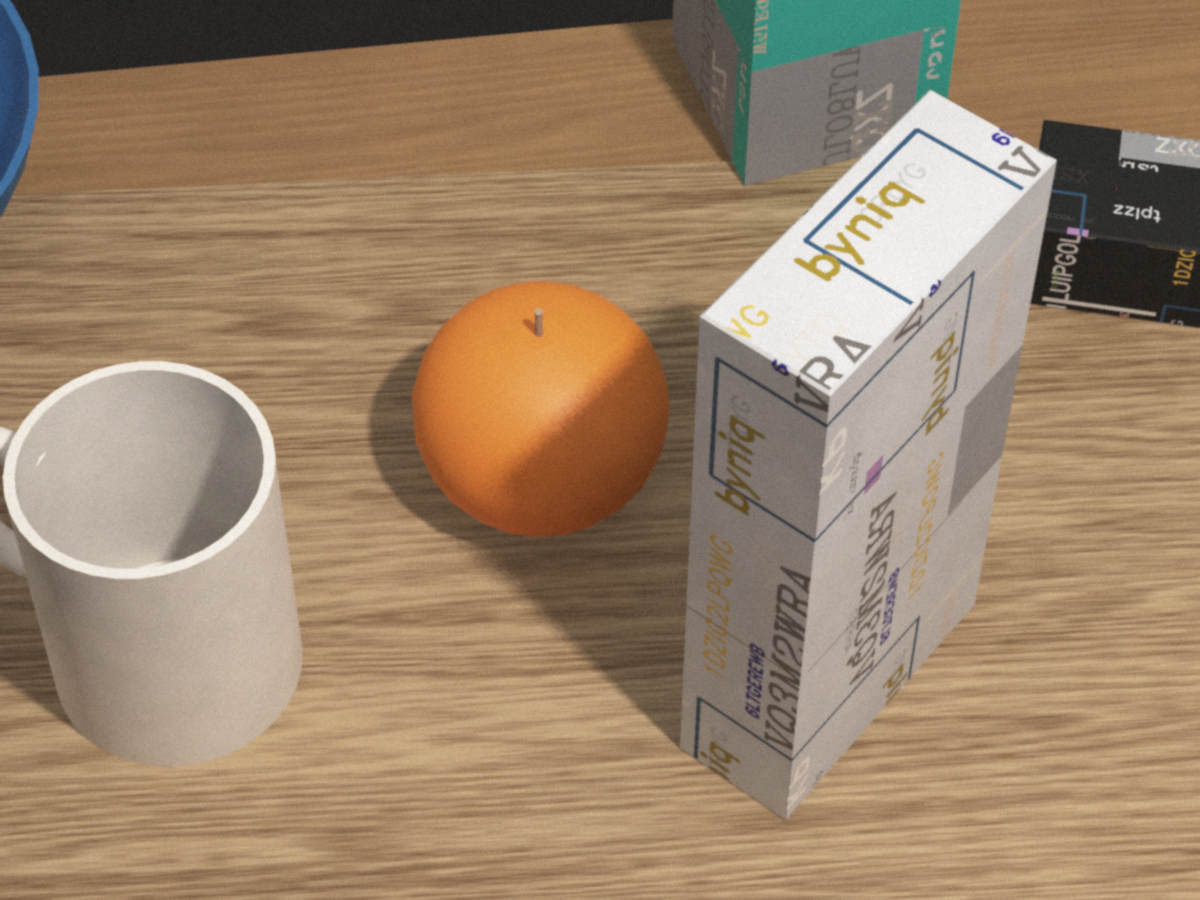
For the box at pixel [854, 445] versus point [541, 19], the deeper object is point [541, 19].
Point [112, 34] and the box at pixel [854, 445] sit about 158.9 centimetres from each other.
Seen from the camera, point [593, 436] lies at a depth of 85.4 centimetres.
